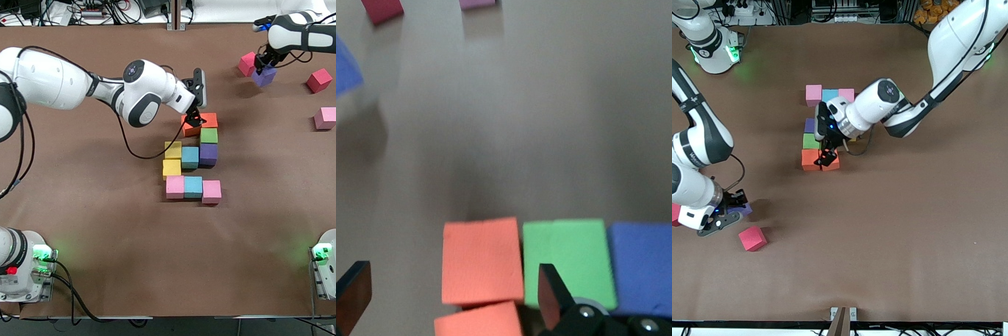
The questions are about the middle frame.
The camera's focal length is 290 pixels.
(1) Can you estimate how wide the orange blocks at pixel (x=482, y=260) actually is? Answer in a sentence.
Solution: A gripper closing on the orange blocks at pixel (x=482, y=260) needs an opening of about 60 millimeters.
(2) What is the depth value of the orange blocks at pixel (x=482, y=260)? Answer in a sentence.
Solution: In this image, the depth of the orange blocks at pixel (x=482, y=260) is roughly 213 millimeters.
